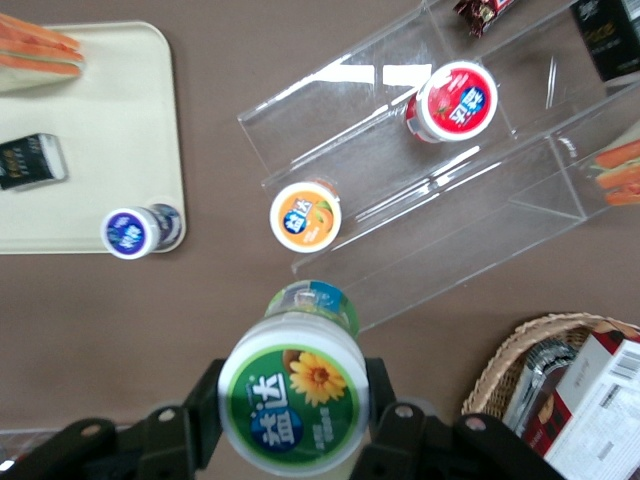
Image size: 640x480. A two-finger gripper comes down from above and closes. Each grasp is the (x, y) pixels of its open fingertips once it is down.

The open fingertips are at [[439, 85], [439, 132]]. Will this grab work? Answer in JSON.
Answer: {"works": false, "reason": "too_narrow"}

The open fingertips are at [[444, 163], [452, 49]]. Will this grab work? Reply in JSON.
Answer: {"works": true}

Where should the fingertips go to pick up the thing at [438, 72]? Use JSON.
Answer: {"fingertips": [[423, 66], [471, 149]]}

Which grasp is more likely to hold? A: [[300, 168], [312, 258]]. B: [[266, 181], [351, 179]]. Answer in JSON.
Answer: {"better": "A", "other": "slips"}

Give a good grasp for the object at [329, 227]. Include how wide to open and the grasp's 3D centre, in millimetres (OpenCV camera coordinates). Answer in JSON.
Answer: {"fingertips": [[275, 182], [342, 245]], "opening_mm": 77, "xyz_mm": [-13, -22, 326]}

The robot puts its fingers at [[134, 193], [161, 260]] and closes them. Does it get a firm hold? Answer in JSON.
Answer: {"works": true}

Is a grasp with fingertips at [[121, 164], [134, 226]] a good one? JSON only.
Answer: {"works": false, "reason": "finger_hits_object"}

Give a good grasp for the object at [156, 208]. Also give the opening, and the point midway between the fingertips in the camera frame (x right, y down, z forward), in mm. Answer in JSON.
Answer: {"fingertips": [[130, 197], [153, 261]], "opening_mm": 74, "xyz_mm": [-203, -12, 427]}

